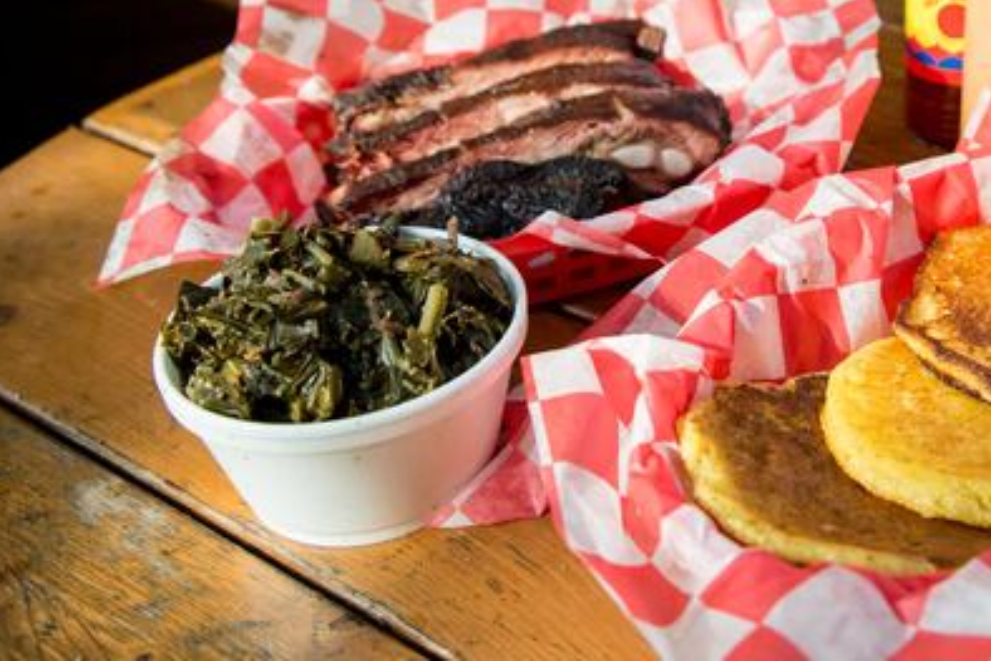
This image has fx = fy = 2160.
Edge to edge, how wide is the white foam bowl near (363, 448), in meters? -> 0.099 m.
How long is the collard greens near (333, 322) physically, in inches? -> 4.4 in.
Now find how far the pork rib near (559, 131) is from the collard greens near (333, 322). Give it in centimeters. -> 19.5 cm.
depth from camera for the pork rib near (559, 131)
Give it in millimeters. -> 863 mm.
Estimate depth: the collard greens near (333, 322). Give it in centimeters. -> 68.7 cm.
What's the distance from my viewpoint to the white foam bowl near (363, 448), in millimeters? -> 668 mm.
